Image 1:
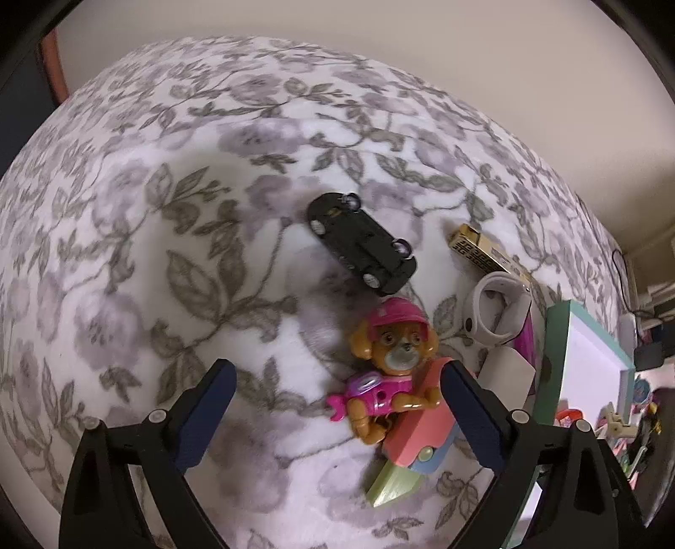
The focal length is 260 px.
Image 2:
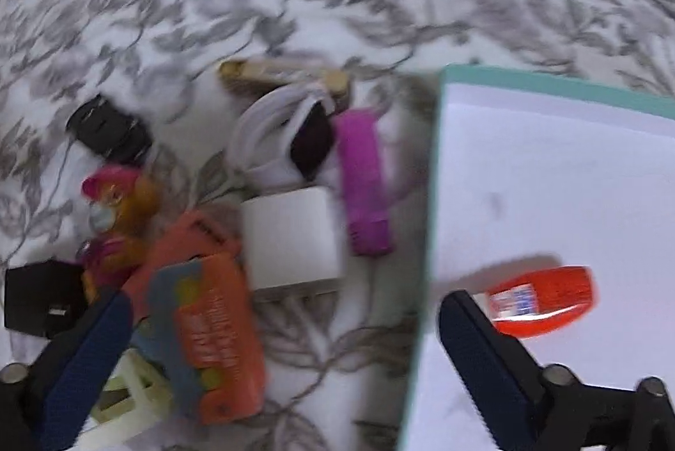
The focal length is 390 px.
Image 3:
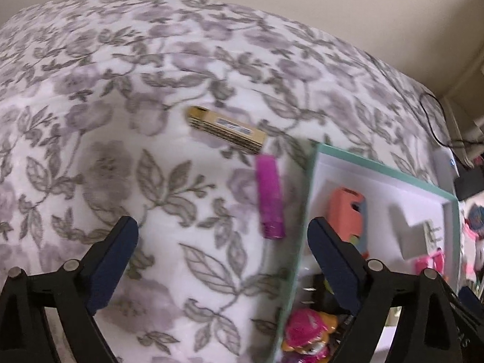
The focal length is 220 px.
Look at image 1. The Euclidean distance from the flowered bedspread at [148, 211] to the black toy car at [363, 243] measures 162 mm.
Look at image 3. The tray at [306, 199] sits 187 mm from the camera.
